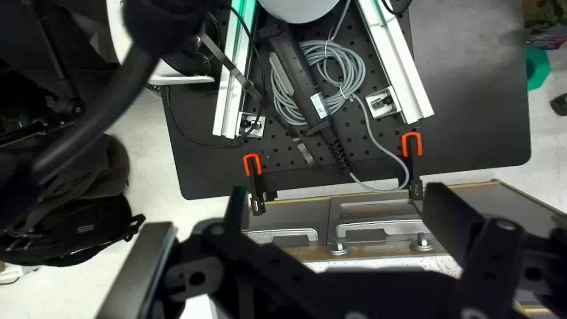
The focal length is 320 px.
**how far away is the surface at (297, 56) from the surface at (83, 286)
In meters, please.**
They're about 1.767 m apart.

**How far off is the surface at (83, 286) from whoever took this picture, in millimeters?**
About 1665 mm from the camera.

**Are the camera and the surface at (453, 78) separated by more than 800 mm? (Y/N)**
N

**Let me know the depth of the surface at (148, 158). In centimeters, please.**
Somewhere near 149.2 cm.

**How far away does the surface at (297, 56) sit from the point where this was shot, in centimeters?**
About 48.6 cm from the camera.

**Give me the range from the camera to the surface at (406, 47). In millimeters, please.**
Looks like 481 mm.

